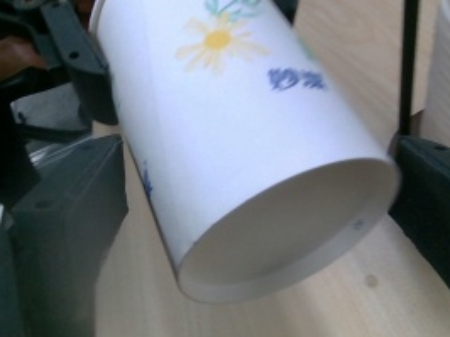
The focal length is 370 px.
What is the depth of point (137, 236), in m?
0.242
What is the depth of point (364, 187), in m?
0.066
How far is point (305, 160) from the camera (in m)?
0.055
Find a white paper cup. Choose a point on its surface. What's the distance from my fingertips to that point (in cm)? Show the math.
Where the fingertips would meet: pixel (253, 154), depth: about 11.2 cm
White paper cup: pixel (271, 175), depth: about 5.4 cm
Ahead = object depth - fingertip depth = 5.4 - 11.2 = -5.8 cm
Right of the fingertips: about -0.2 cm
Down from the fingertips: about 0.0 cm
Straight-line distance = sqrt(ahead^2 + right^2 + down^2) = sqrt((-5.8)^2 + (-0.2)^2 + 0.0^2) = 5.8 cm
